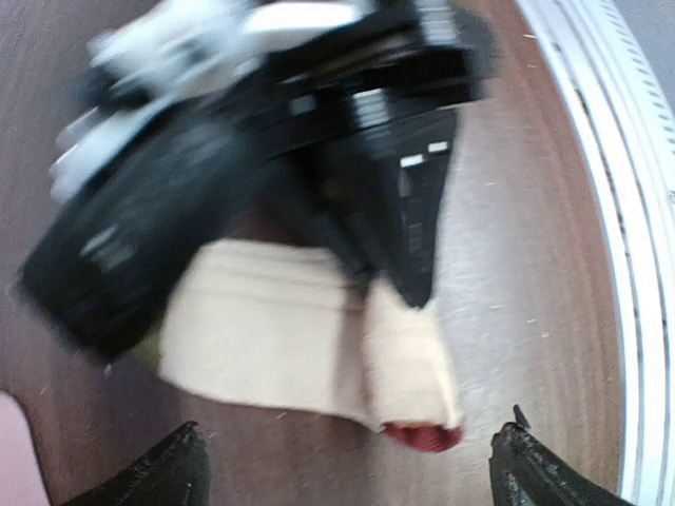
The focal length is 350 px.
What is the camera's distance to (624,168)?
18.3 centimetres

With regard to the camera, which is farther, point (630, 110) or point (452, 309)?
point (630, 110)

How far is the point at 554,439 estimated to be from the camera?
0.155 metres

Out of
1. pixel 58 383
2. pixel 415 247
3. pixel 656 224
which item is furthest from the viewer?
pixel 656 224

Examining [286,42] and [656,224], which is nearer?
[286,42]

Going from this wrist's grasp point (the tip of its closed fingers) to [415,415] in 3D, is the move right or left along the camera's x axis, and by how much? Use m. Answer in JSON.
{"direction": "right", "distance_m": 0.023}

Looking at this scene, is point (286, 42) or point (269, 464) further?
point (269, 464)

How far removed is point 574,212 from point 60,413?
1.045 ft

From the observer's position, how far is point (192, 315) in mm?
158

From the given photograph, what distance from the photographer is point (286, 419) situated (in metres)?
0.153

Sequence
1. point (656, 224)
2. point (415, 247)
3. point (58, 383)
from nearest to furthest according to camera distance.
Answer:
point (415, 247) < point (58, 383) < point (656, 224)

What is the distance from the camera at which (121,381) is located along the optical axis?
0.151 metres

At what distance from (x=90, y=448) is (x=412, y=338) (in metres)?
0.182

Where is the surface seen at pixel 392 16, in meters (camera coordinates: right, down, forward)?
(0.011, -0.056, 0.067)

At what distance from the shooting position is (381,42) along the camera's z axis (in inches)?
2.80

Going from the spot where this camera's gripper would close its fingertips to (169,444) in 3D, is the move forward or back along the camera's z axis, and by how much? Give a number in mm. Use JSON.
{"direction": "back", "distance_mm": 17}

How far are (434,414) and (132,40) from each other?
0.145 meters

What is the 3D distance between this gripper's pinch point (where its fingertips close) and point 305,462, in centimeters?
7.2

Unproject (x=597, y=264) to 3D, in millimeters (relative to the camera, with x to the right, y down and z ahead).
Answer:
(146, 0, 172)

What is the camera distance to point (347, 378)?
0.157 metres

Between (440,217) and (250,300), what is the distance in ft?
0.302

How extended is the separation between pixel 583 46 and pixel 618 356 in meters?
0.230

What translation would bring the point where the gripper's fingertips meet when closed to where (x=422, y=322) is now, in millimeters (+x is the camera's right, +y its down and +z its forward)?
(28, -31, 39)

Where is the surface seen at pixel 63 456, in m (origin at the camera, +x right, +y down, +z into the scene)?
(-0.164, 0.112, 0.140)

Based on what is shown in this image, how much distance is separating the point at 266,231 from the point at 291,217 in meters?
0.048

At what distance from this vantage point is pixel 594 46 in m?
0.201

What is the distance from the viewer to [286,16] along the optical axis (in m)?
0.073
